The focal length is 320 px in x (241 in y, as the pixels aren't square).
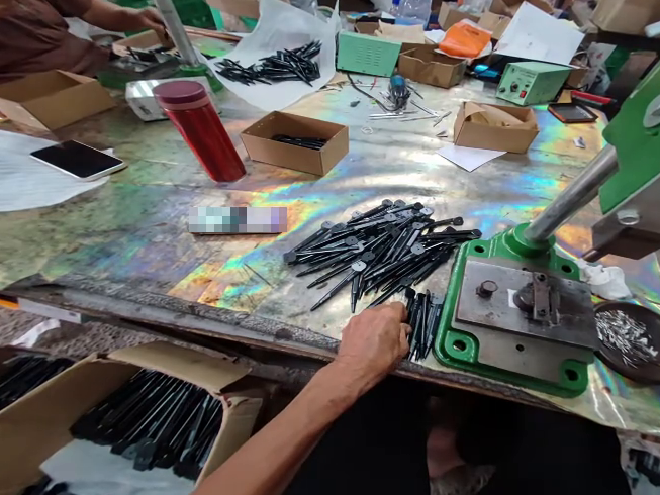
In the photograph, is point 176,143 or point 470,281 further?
point 176,143

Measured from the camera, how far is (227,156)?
53.2cm

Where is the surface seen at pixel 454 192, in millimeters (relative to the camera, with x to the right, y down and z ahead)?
(215, -127, 518)

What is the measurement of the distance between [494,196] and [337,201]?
0.898 feet

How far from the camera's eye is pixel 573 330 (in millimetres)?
309

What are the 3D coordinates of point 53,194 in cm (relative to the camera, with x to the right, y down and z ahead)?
(-41.1, -11.0, 56.3)

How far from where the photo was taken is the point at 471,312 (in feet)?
1.09

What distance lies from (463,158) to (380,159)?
16.7cm

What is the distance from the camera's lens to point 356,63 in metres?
0.81

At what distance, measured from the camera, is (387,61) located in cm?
78.2

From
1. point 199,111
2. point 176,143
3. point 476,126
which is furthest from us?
point 176,143

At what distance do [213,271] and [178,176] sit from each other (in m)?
0.26

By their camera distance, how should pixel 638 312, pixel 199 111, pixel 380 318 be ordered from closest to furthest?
pixel 380 318
pixel 638 312
pixel 199 111

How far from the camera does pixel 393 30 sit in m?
0.86

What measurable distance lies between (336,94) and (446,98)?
280 mm

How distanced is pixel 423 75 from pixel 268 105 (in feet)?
1.37

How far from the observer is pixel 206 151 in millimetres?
512

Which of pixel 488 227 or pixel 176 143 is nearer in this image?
pixel 488 227

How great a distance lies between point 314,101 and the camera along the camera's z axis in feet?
2.45

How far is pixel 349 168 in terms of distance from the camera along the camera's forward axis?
0.58 metres

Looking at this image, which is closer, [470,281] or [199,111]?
[470,281]

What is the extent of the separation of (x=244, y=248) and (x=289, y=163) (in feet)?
0.73

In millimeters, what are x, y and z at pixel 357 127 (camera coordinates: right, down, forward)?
(59, -348, 669)
